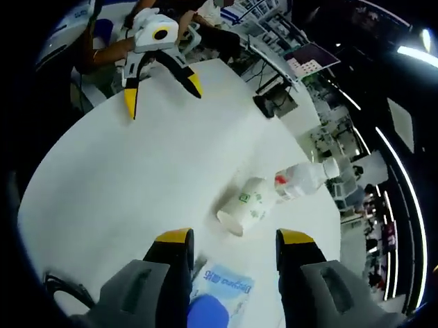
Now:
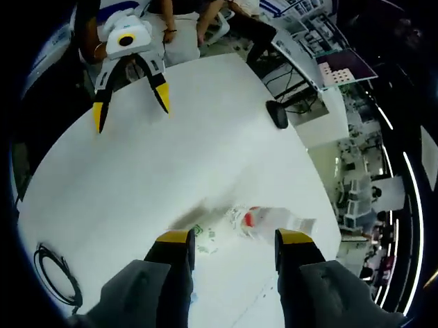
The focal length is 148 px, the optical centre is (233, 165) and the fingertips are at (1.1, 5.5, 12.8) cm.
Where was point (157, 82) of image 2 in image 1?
[186, 74]
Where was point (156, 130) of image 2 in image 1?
[176, 121]
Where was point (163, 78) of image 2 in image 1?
[191, 70]
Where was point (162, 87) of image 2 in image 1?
[192, 77]
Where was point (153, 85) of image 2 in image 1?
[179, 77]
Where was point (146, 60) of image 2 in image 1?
[171, 56]
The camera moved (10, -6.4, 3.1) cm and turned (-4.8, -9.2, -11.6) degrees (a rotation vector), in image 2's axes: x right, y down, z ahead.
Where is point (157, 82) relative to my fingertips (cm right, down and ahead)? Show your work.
In image 1: (186, 74)
Lens distortion: too large to triangulate
Depth ≈ 17.6 cm
Right of the camera ≈ -11.5 cm
Down from the camera ≈ -12.6 cm
Offset = (right, down, depth) - fingertips = (-11.5, -12.6, 17.6) - (1.1, 5.5, 12.8) = (-12.6, -18.1, 4.8) cm
Between the fingers? no
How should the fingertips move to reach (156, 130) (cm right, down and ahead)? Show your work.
In image 1: (176, 121)
Lens distortion: too large to triangulate
Depth ≈ 23.6 cm
Right of the camera ≈ -13.9 cm
Down from the camera ≈ -6.5 cm
Offset = (right, down, depth) - fingertips = (-13.9, -6.5, 23.6) - (1.1, 5.5, 12.8) = (-15.0, -12.0, 10.8) cm
Between the fingers? no
